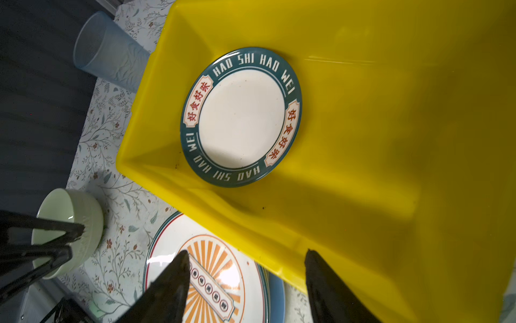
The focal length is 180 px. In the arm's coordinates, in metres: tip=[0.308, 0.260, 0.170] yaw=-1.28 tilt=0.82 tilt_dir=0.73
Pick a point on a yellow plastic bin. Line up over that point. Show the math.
Yellow plastic bin: pixel (389, 190)
Spot straight below the gripper: (297, 229)
Error right in the picture ~ 0.102 m
Error up in the picture ~ 0.041 m
Picture right, in the arm's axes = (cos(yaw), sin(yaw)) = (cos(-1.28), sin(-1.28)) = (0.287, -0.958)
Picture up, in the arm's axes = (-sin(yaw), cos(yaw)) = (0.958, 0.287)
Move = error right * picture right + error up * picture up = 0.102 * (0.287, -0.958) + 0.041 * (0.958, 0.287) = (0.069, -0.086) m
New position = tip + move = (0.308, 0.260) + (0.069, -0.086) = (0.377, 0.174) m
Length of the move = sqrt(0.069**2 + (-0.086)**2) = 0.110 m
Lined up already (within 0.02 m)? 0.110 >= 0.02, so no
